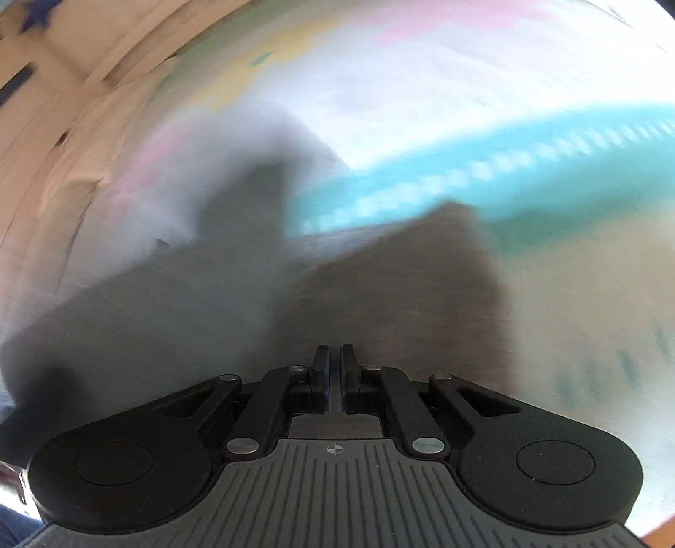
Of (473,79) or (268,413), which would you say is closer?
(268,413)

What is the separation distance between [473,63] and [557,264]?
0.868 ft

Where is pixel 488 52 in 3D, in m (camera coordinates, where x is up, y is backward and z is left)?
(0.286, -0.269, -0.187)

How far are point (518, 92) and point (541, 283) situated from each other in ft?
0.69

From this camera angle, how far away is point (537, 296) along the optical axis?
17.0 centimetres

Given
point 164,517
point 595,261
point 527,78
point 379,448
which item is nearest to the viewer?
point 164,517

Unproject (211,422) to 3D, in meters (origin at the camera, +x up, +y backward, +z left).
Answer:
(-0.033, -0.068, 0.030)

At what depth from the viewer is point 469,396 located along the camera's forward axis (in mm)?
81

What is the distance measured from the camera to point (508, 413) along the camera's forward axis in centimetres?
6.9

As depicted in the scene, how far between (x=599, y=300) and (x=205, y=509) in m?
0.23

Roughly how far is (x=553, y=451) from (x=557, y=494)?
0.01m

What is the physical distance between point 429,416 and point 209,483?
0.05 m

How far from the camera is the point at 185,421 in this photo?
0.06m

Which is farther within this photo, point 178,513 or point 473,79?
point 473,79

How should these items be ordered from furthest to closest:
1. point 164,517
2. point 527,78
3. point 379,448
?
point 527,78 > point 379,448 > point 164,517

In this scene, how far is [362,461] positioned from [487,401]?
0.04 m

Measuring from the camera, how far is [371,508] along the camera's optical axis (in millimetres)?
43

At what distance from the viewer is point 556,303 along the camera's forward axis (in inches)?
6.42

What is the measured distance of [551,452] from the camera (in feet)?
0.16

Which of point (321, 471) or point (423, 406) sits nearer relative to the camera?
point (321, 471)

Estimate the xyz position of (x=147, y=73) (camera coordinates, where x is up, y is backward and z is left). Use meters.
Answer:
(0.819, -0.835, 0.721)

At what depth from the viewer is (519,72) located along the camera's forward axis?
9.47 inches

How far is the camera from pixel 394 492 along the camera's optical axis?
46mm
